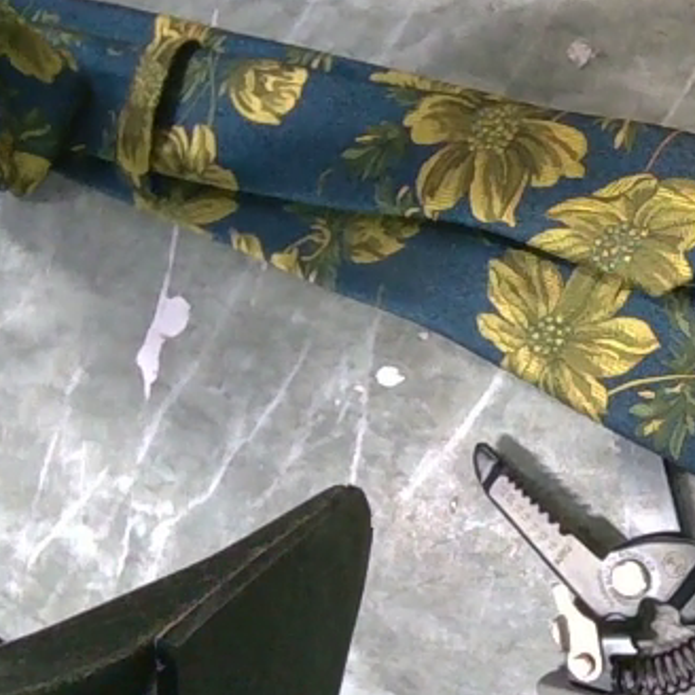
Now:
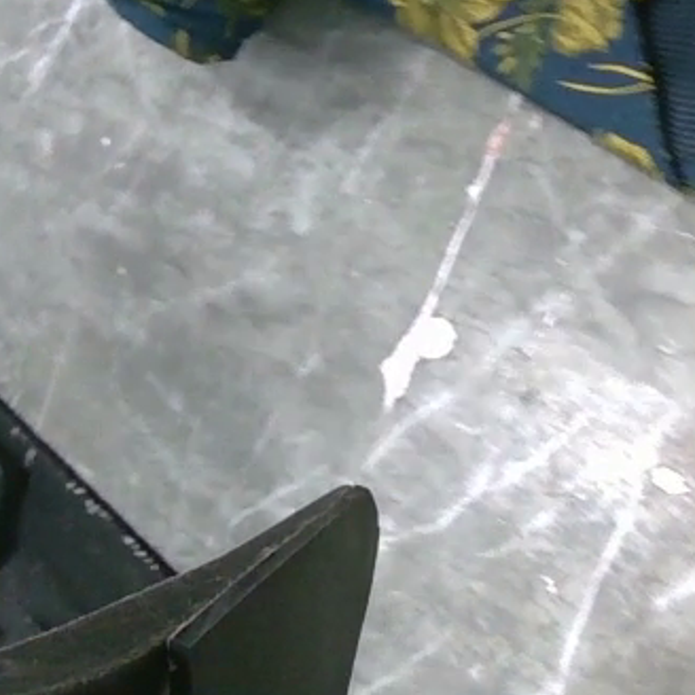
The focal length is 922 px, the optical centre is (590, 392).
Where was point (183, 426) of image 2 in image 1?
out of view
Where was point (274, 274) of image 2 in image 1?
[30, 306]
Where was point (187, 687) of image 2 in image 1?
on the gripper
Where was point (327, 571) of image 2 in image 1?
on the gripper
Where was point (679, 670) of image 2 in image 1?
[436, 554]
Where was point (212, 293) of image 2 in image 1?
out of view
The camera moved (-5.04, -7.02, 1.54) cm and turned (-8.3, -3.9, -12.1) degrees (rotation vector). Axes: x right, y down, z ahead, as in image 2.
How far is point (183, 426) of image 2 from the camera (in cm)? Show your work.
Same point in image 1: out of view, so can't triangulate
Depth by eye ≈ 31.2 cm
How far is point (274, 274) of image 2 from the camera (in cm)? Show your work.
Same point in image 1: (30, 306)
Lens distortion: small
Without the rotation = (30, 306) rotated by (8.3, 3.9, 12.1) degrees = (139, 65)
Parallax in y = 65 - 274 = -209 px
Pixels from centre = 65 - 392 = -327 px
Depth = (focal length * move down - pixels from centre * move ahead) / parallax = (922 * (-7.02) - (-327) * 1.54) / (-209) = (-6472.44 - (-503.58)) / (-209) = -5968.86 / (-209) = 28.6 cm
